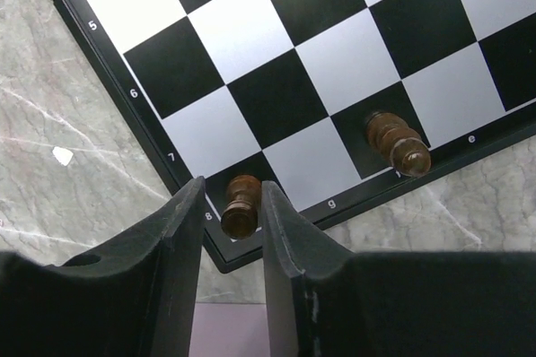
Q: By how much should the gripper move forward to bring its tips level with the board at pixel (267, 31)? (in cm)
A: The axial distance from the jaws to the board at pixel (267, 31) is 5.0 cm.
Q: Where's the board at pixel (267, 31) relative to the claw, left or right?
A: The board at pixel (267, 31) is positioned to the gripper's right.
